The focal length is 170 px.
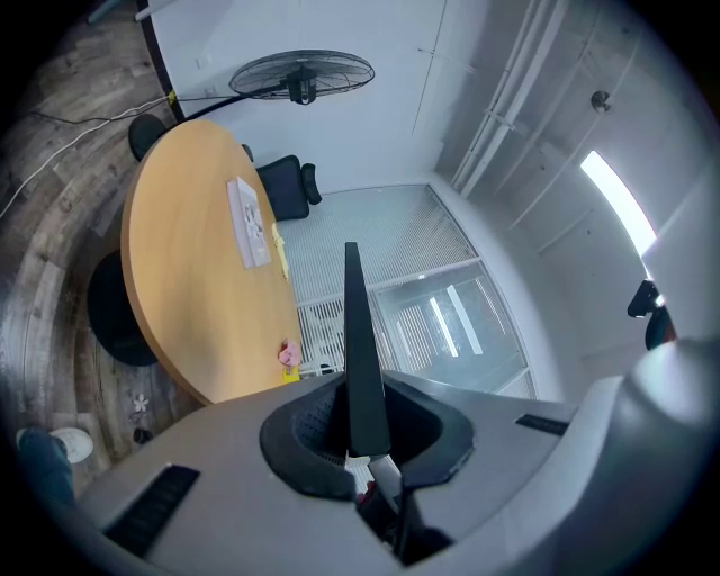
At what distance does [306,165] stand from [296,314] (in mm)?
1183

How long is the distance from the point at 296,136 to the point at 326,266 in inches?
45.83

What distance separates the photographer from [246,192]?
437mm

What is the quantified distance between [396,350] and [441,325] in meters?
0.399

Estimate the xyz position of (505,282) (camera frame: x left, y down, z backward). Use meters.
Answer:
(-1.379, -0.048, -1.330)

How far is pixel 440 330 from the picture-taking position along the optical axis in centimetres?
117.3

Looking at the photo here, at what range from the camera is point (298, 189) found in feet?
4.055

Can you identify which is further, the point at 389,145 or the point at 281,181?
the point at 389,145

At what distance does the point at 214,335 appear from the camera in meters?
0.249

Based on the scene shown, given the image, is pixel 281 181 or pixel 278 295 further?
pixel 281 181

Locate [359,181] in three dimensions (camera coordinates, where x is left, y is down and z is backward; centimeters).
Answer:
(1.8, -117.0, -168.2)

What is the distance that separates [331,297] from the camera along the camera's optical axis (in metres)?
1.168

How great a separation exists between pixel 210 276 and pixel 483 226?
2227mm

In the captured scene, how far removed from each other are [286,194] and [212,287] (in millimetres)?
1235

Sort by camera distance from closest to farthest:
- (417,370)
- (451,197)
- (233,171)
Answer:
(233,171)
(417,370)
(451,197)

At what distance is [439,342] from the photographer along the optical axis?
44.82 inches

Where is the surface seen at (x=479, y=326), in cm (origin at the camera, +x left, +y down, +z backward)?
(-96.7, 31.8, -119.9)

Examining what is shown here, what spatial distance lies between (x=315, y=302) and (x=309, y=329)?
18.9 cm

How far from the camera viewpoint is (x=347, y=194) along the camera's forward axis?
1.599 metres

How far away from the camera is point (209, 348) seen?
22.7cm

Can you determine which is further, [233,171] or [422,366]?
[422,366]

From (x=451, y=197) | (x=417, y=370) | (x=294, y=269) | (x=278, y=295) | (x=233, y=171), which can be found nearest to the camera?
(x=233, y=171)

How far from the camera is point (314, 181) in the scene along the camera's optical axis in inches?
51.58
